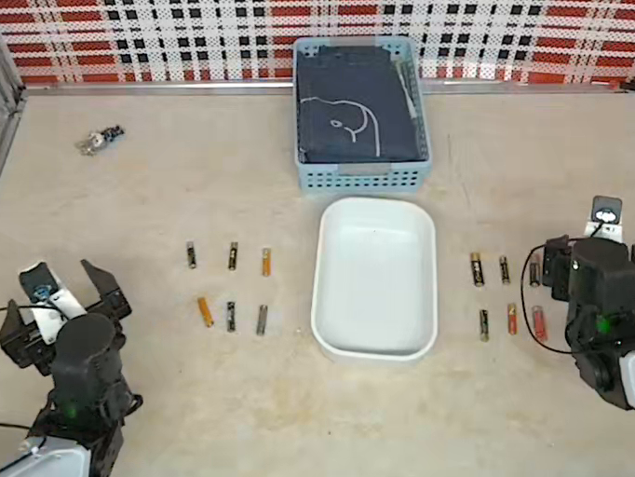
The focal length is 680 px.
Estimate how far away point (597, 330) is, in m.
0.731
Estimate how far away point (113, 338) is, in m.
0.672
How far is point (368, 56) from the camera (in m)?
1.208
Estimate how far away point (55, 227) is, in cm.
105.1
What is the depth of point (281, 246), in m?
1.020
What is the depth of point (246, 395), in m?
0.882
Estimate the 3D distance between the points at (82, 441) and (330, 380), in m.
0.349
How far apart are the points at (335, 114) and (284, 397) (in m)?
0.431
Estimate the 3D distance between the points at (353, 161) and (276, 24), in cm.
32.7
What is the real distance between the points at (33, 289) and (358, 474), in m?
0.445
